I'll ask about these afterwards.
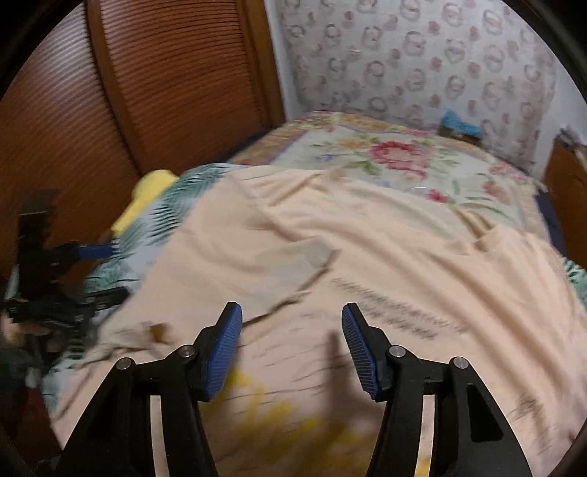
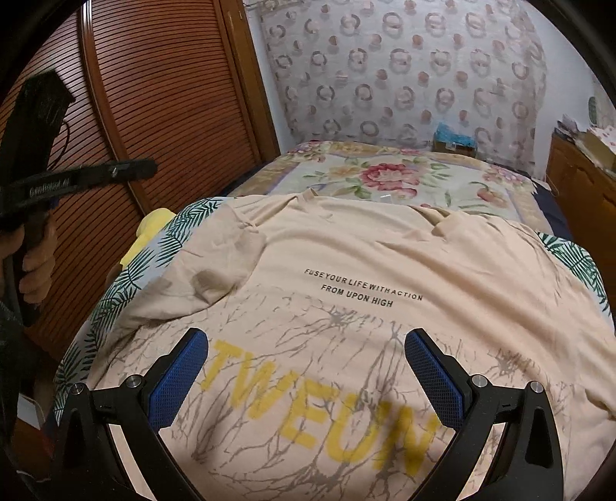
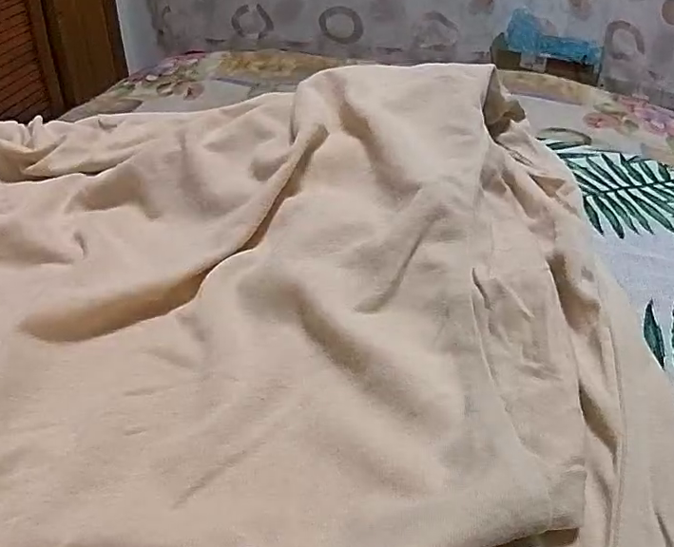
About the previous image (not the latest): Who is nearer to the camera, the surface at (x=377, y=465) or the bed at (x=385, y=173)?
The surface at (x=377, y=465) is closest.
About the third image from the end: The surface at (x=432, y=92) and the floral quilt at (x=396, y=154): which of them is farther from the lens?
My answer is the surface at (x=432, y=92).
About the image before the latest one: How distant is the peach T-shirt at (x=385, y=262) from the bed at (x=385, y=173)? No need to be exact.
Roughly 33 in.
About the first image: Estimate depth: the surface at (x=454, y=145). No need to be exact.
Somewhere near 31 in.
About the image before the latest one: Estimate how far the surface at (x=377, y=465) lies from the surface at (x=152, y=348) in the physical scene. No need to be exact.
Around 8 in.
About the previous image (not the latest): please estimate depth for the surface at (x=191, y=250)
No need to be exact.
About 11 in.
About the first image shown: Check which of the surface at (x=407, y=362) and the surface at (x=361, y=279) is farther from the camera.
the surface at (x=361, y=279)
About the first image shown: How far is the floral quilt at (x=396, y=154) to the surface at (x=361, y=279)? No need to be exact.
32 in
